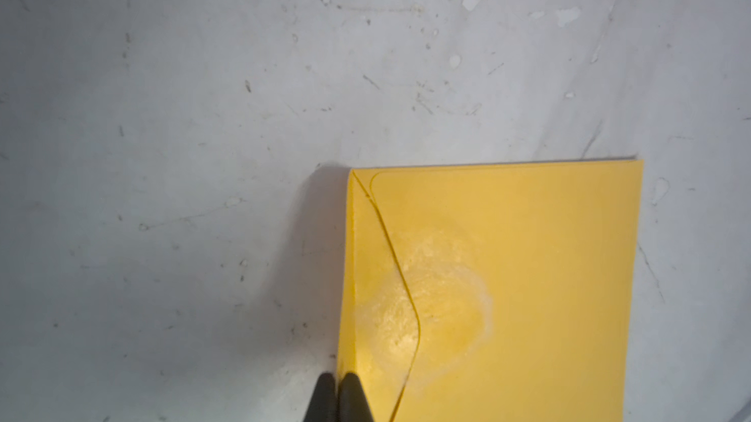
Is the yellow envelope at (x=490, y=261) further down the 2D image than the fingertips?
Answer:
no
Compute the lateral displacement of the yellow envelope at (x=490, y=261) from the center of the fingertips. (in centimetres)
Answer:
5.3 centimetres right
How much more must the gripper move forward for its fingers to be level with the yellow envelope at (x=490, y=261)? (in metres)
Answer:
0.038 metres
